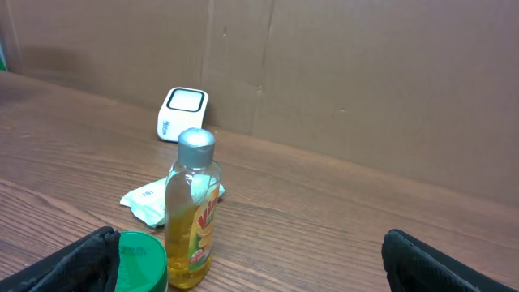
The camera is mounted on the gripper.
Input: Tool tip moves 0.22 m along its heading. Still short of the bottle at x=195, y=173 afterwards?
Output: No.
Input: How far left or right of the fingertips is the bottle?
Output: 0.053 m left.
